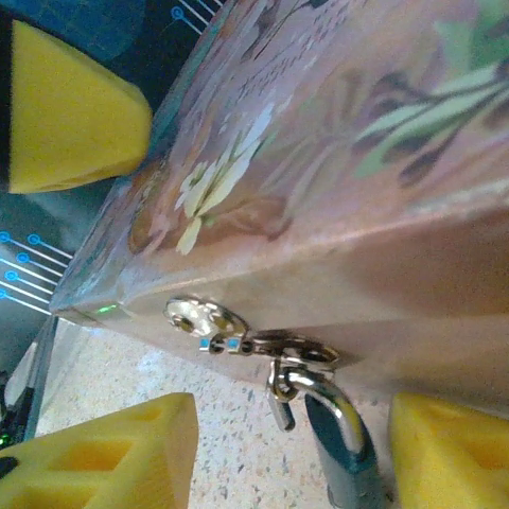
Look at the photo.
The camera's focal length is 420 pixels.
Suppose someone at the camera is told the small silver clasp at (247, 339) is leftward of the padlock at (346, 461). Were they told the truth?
yes
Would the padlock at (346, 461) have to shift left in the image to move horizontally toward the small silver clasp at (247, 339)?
yes
